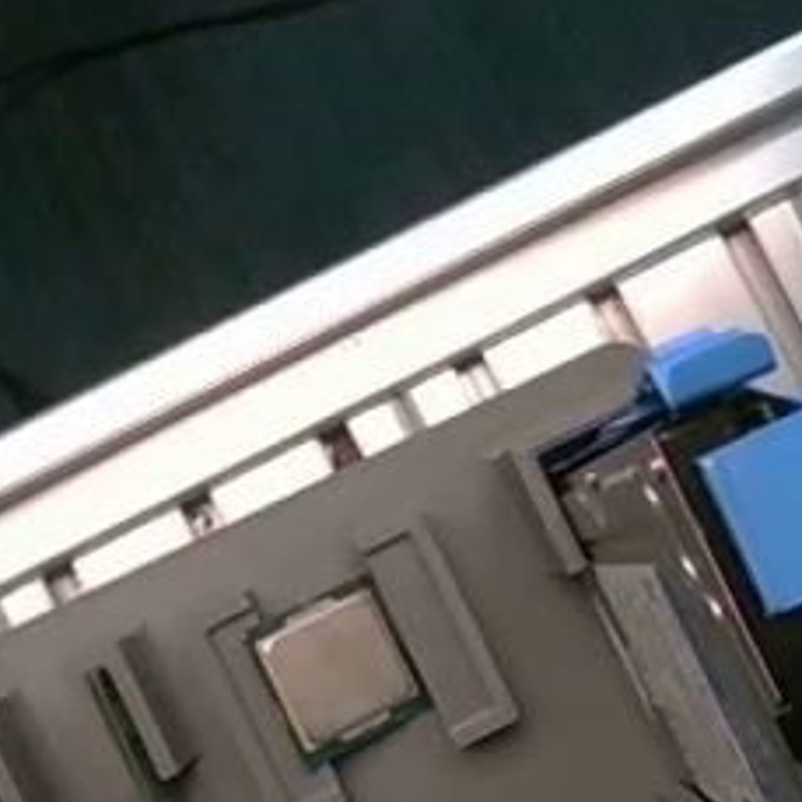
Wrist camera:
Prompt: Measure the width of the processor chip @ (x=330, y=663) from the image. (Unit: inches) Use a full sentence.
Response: In reality, the processor chip @ (x=330, y=663) is 1.3in wide.

